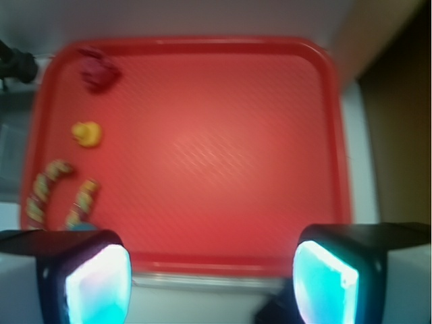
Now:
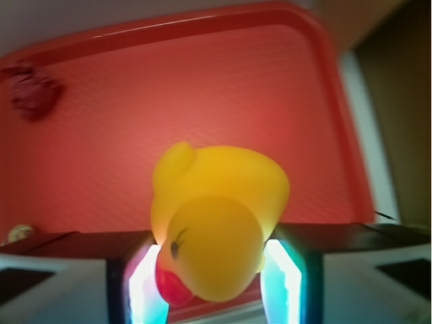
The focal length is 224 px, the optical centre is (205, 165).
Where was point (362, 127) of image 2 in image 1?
[353, 151]
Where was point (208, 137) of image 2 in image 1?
[219, 132]
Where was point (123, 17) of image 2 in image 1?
[176, 31]
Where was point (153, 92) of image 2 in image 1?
[185, 90]
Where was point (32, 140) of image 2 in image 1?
[88, 106]
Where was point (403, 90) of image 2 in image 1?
[392, 124]
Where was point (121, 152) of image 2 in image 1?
[151, 129]
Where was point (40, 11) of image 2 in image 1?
[117, 14]
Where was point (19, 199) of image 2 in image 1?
[66, 147]
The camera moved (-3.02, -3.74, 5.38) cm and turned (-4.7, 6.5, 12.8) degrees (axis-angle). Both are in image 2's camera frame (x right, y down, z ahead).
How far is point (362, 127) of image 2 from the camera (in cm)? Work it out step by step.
In image 1: (353, 151)
Lens distortion: too large to triangulate
Depth by eye ≈ 25.0 cm
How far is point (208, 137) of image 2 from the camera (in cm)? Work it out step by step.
In image 1: (219, 132)
Lens distortion: small
Corrected for the turn = (219, 132) rotated by (4.7, -6.5, -12.8) degrees = (184, 114)
Shift in x = 184 - 208 = -24 px
Pixels from centre = 184 - 205 = -21 px
Depth = (focal length · move right - pixels from centre · move ahead) / shift = (224 · (-3.02) - (-21) · 5.38) / (-24) = (-676.48 - (-112.98)) / (-24) = -563.5 / (-24) = 23.5 cm
